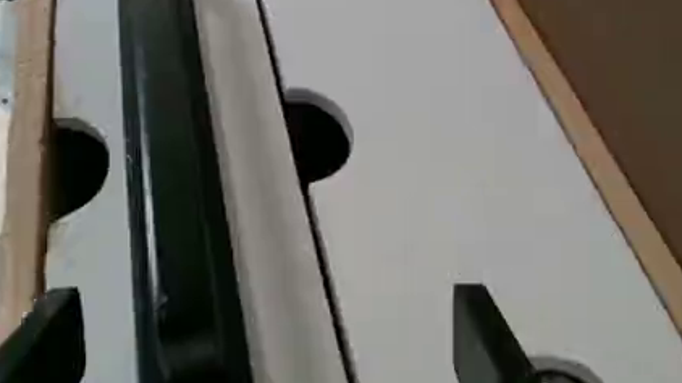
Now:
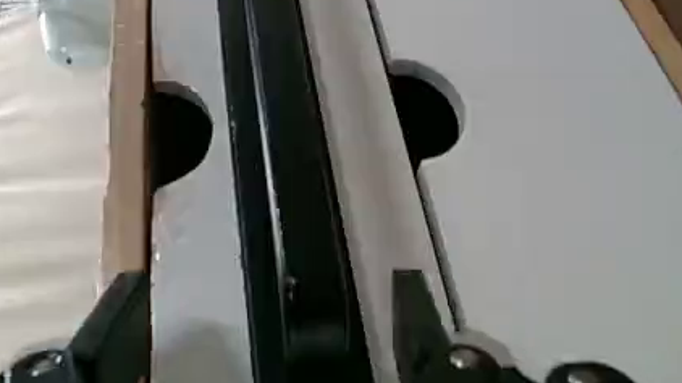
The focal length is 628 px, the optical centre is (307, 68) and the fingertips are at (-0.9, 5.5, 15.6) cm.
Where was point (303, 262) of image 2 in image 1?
[176, 281]
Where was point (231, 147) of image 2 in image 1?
[127, 177]
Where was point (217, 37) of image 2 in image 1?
[118, 73]
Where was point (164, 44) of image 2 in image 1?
[65, 82]
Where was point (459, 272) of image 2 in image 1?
[342, 284]
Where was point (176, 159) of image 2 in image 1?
[74, 191]
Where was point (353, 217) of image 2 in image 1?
[241, 238]
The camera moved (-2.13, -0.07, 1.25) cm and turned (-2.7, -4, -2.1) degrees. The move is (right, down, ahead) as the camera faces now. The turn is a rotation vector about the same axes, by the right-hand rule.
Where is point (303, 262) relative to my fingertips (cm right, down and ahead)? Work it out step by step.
Match in image 1: (176, 281)
Lens distortion: small
Corrected for the turn = (176, 281) rotated by (2.7, 4, 2.1) degrees = (216, 242)
Disparity in x = 216 - 303 = -87 px
Pixels from centre = 216 - 307 = -91 px
Depth = (focal length · move right - pixels from centre · move ahead) / disparity = (628 · (-2.13) - (-91) · 1.25) / (-87) = (-1337.64 - (-113.75)) / (-87) = -1223.89 / (-87) = 14.1 cm
Right of the camera = (x - centre x) · depth / focal length = (303 - 307) · 14.1 / 628 = -0.1 cm
Down from the camera = (y - centre y) · depth / focal length = (262 - 68) · 14.1 / 628 = 4.4 cm
Offset = (right, down, depth) - fingertips = (-0.1, 4.4, 14.1) - (-0.9, 5.5, 15.6) = (0.8, -1.1, -1.5) cm
Between the fingers? maybe
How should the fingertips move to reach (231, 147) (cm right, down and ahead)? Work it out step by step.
Match in image 1: (127, 177)
Lens distortion: small
Corrected for the turn = (127, 177) rotated by (2.7, 4, 2.1) degrees = (171, 139)
Disparity in x = 171 - 231 = -60 px
Pixels from centre = 171 - 307 = -136 px
Depth = (focal length · move right - pixels from centre · move ahead) / disparity = (628 · (-2.13) - (-136) · 1.25) / (-60) = (-1337.64 - (-170)) / (-60) = -1167.64 / (-60) = 19.5 cm
Right of the camera = (x - centre x) · depth / focal length = (231 - 307) · 19.5 / 628 = -2.4 cm
Down from the camera = (y - centre y) · depth / focal length = (147 - 68) · 19.5 / 628 = 2.5 cm
Offset = (right, down, depth) - fingertips = (-2.4, 2.5, 19.5) - (-0.9, 5.5, 15.6) = (-1.5, -3.0, 3.9) cm
Between the fingers? no
